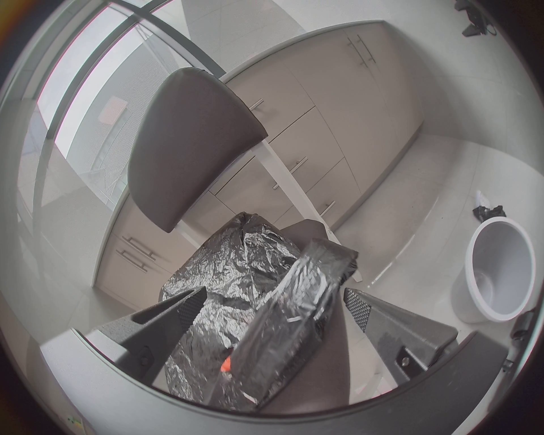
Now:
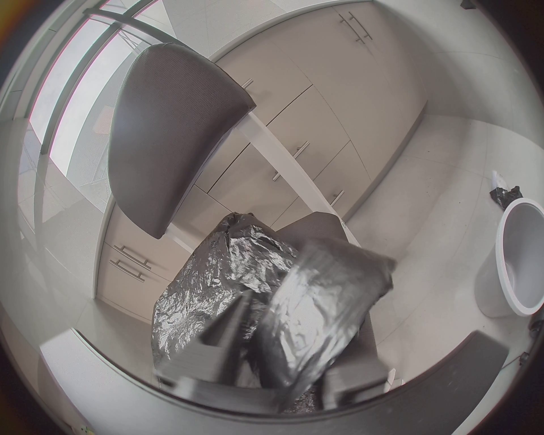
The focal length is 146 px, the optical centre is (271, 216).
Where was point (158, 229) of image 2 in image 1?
[170, 225]
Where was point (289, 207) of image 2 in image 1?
[286, 213]
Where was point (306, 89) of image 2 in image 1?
[309, 110]
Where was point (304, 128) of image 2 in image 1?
[304, 145]
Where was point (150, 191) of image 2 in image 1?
[170, 191]
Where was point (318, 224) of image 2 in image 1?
[307, 228]
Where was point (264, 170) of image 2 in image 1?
[266, 179]
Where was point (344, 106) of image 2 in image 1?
[341, 126]
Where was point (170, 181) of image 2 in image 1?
[191, 185]
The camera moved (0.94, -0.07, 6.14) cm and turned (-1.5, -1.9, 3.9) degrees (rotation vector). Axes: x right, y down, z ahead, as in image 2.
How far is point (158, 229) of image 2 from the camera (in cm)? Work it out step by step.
Same point in image 1: (170, 225)
Lens distortion: too large to triangulate
Depth ≈ 28.7 cm
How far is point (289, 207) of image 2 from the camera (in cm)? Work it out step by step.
Same point in image 1: (286, 213)
Lens distortion: small
With the camera's turn undone = (286, 213) rotated by (1.5, 1.9, -3.9) degrees = (291, 208)
Parallax in x = 291 − 289 = 2 px, too small to triangulate
Depth ≈ 47.8 cm
